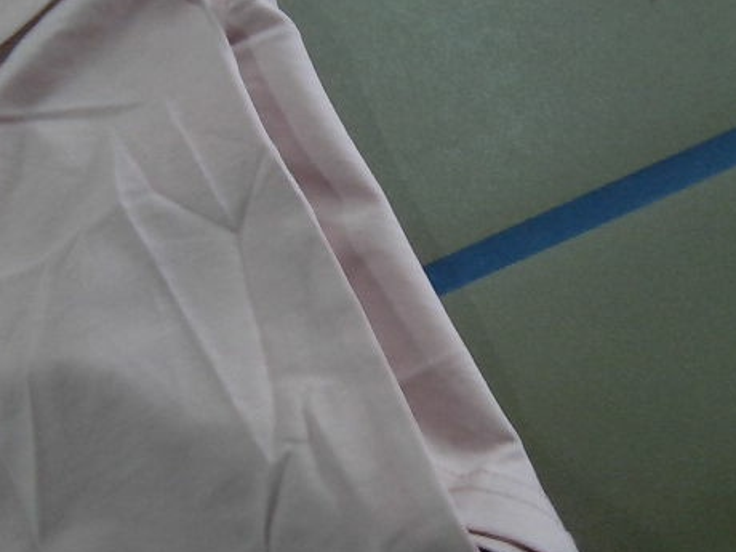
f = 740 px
Operator: Tell me the distance from the viewpoint to the point at (621, 455).
Robot: ~19 cm
Operator: So how far away from us is the point at (58, 373) in this picture?
Robot: ~22 cm
Operator: Can you measure the point at (472, 197) to the point at (58, 373)?
Robot: ~13 cm
Operator: Quick check: how far is the point at (210, 98) from the point at (332, 316)?
Robot: ~8 cm
Operator: I want to know how far the point at (645, 304) is from the point at (621, 455).
Robot: ~4 cm
Operator: what depth is the point at (156, 538) at
Robot: ~20 cm
Operator: The point at (645, 304) — depth?
Robot: ~19 cm
